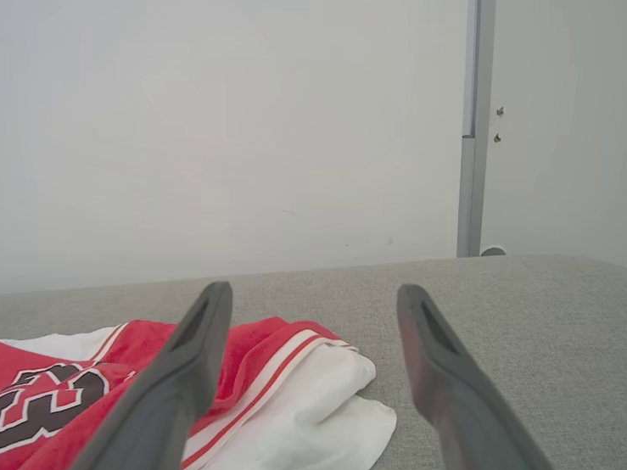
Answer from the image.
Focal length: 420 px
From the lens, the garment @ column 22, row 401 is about 10.0 inches away.
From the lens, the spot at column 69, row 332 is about 15.6 inches away.
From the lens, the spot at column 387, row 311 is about 14.6 inches away.
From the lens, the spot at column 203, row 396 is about 3.5 inches away.
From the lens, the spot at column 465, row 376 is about 3.0 inches away.
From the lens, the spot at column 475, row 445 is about 2.6 inches away.
